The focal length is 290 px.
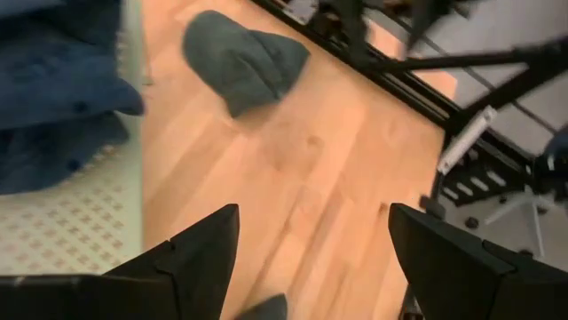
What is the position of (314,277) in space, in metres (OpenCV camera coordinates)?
(0.043, 0.175, 0.436)

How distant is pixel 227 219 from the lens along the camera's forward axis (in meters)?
0.090

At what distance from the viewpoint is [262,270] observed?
0.416m

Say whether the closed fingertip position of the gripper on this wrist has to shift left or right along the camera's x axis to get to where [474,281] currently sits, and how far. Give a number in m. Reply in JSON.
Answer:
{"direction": "right", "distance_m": 0.032}

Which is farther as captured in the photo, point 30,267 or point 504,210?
point 504,210

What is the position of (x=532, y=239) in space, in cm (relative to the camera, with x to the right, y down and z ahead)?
(156.4, 48.8, 181.0)

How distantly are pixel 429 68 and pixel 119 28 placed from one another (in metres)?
0.544

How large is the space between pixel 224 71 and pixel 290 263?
327mm

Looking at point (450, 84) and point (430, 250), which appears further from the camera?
point (450, 84)

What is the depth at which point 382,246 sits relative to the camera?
0.492 m

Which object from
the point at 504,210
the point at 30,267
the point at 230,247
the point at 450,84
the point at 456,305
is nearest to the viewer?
the point at 456,305

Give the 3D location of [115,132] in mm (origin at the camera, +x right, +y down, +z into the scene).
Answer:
(-154, -27, 258)

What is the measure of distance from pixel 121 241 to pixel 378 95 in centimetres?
55.8

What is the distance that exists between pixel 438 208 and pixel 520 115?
241.6 cm

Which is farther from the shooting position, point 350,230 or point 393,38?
point 393,38

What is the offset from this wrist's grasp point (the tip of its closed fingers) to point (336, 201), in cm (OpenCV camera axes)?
(7.7, 4.7, 38.7)

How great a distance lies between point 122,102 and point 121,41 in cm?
13.1

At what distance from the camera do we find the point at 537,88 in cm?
49.8

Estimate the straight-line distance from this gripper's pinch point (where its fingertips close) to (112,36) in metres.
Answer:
0.209

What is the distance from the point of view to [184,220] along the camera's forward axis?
40.7 cm

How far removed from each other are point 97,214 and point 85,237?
0.065 feet

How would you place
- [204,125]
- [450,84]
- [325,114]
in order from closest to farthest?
[204,125] → [325,114] → [450,84]

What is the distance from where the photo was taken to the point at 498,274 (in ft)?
0.191

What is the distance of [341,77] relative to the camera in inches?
24.08

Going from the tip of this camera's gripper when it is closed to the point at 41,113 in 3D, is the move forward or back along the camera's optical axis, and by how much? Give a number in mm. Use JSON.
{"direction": "forward", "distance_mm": 82}

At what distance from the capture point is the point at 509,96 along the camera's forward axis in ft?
1.742

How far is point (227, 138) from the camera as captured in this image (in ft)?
1.560
